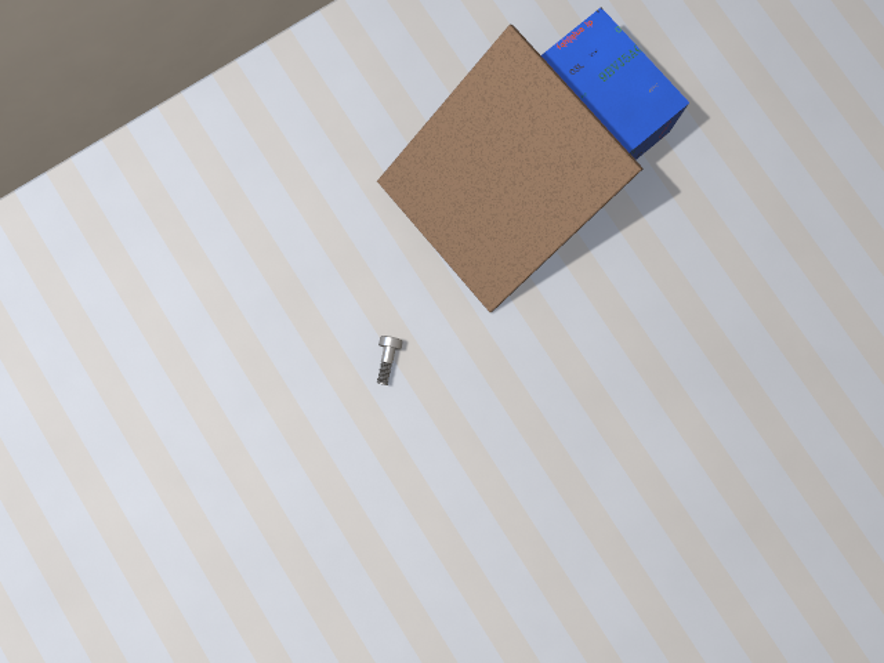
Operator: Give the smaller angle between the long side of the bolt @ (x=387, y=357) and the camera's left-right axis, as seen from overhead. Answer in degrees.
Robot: 79
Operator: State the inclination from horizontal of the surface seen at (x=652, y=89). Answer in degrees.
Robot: 0
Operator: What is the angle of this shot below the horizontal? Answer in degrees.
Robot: 82
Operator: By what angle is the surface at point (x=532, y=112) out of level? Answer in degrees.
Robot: 36
